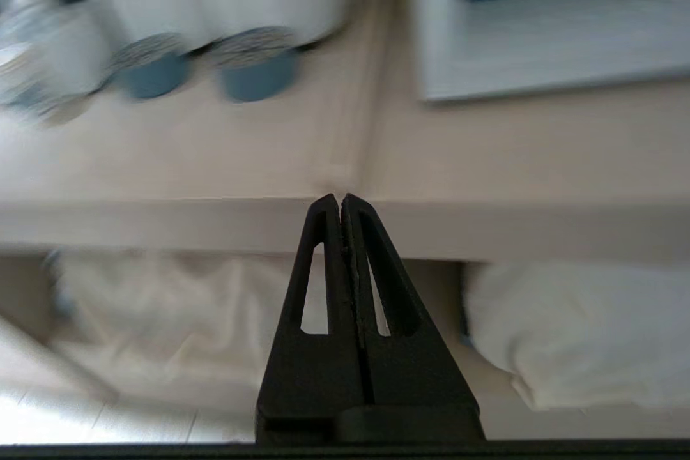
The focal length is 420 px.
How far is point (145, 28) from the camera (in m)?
0.674
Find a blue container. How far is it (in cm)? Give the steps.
Location: (152, 66)
Edges: (117, 80), (184, 55)
Size in pixels = sqrt((184 - 117)^2 + (80 - 55)^2) = 72 px
Physical size ≈ 10.8 cm
Distance = focal length * physical size / size in pixels = 420 * 10.8 / 72 = 63.0 cm
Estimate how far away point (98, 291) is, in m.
0.914
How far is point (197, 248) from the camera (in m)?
0.530
